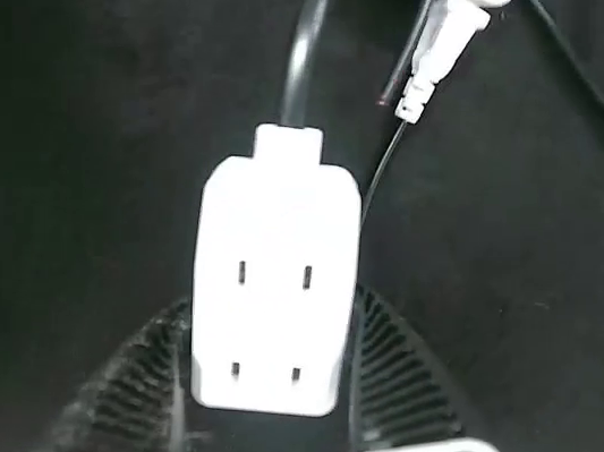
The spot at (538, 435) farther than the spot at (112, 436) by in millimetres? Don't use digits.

One hundred thirty-nine millimetres

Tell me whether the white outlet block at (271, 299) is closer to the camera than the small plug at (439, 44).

Yes

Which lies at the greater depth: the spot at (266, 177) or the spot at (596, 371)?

The spot at (596, 371)

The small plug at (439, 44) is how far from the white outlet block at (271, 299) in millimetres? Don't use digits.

One hundred two millimetres

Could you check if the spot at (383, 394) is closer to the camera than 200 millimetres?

Yes

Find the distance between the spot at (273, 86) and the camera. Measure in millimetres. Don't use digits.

One hundred seventy-six millimetres

